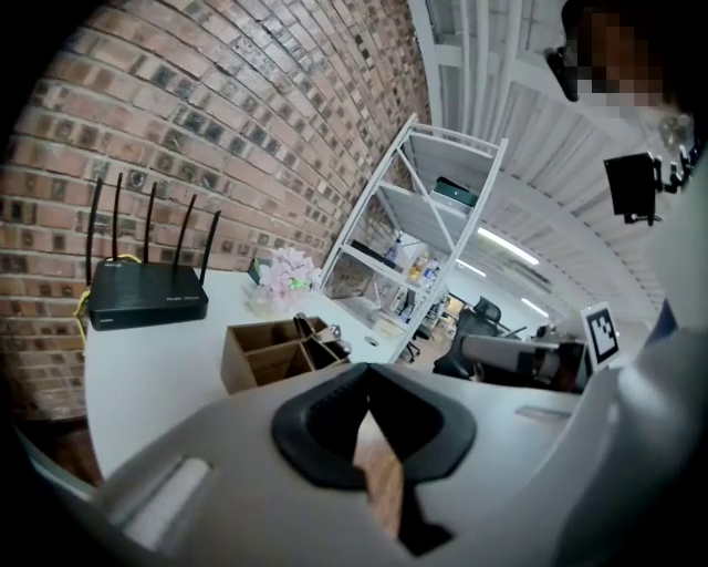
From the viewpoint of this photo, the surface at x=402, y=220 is 4.4 ft away.
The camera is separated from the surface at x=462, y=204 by 2.4 ft.
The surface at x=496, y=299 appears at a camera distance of 13.8 ft.
